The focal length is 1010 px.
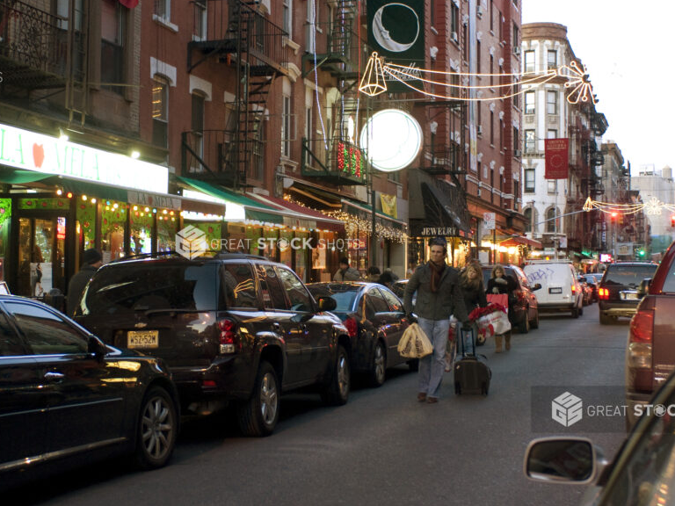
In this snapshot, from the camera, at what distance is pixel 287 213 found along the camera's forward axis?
73.1 ft

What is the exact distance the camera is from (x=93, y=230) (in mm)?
19229

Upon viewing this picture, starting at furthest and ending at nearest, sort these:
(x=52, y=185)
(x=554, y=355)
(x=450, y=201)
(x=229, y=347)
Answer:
(x=450, y=201) → (x=554, y=355) → (x=52, y=185) → (x=229, y=347)

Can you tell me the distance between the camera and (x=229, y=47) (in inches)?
902

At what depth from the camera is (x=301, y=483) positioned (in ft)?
25.3

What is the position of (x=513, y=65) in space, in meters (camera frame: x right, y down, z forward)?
(10.67, -11.38, 61.82)

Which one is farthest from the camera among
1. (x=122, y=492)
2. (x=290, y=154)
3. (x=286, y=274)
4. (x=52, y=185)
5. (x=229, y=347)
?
(x=290, y=154)

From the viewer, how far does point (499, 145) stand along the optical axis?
60003 millimetres

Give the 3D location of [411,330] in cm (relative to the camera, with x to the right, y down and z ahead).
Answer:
(89, 93, 1219)

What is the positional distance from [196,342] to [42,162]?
318 inches

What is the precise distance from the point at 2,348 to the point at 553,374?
32.5 ft

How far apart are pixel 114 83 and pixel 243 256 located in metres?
10.2

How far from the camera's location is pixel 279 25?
28123mm

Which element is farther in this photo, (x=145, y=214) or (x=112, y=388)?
(x=145, y=214)

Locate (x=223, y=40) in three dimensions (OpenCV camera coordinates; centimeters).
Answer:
(-257, -480, 2273)

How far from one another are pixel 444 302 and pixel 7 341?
6.39m

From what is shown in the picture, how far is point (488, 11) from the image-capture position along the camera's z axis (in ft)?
180

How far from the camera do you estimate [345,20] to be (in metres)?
32.3

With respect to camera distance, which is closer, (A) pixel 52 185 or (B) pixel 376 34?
(A) pixel 52 185

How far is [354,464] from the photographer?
8.47 metres

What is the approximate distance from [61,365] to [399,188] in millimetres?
33552

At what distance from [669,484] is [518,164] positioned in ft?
217

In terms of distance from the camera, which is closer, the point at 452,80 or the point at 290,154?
the point at 290,154
